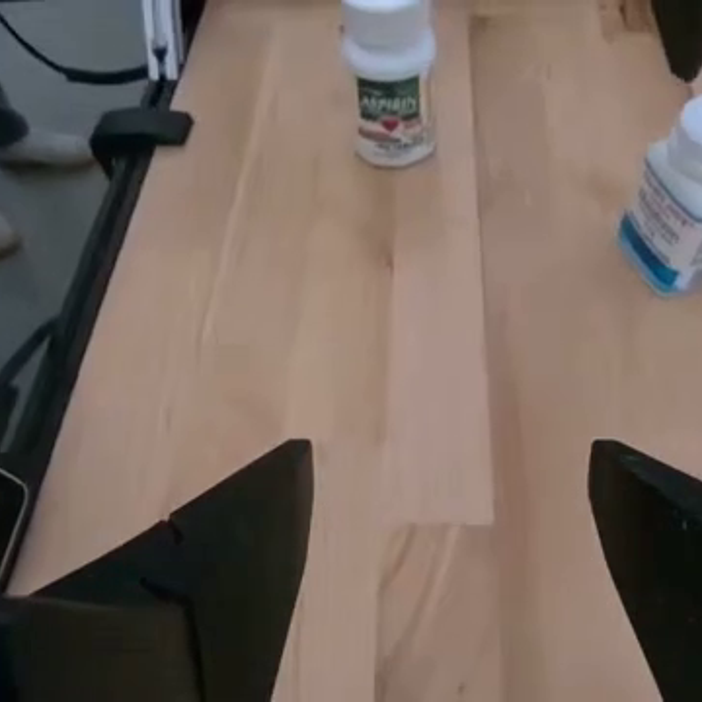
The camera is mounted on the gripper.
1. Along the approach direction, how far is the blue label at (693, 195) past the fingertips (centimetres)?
Around 17.4 centimetres.
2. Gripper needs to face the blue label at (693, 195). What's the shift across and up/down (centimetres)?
11.2 centimetres to the right, 2.6 centimetres up.
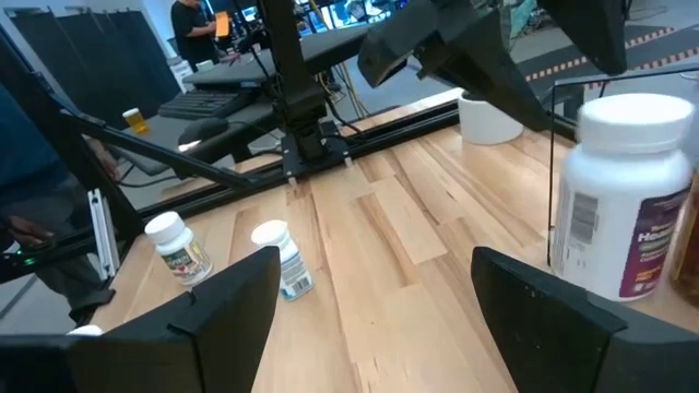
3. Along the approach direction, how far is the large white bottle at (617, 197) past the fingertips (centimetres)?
Around 8.9 centimetres.
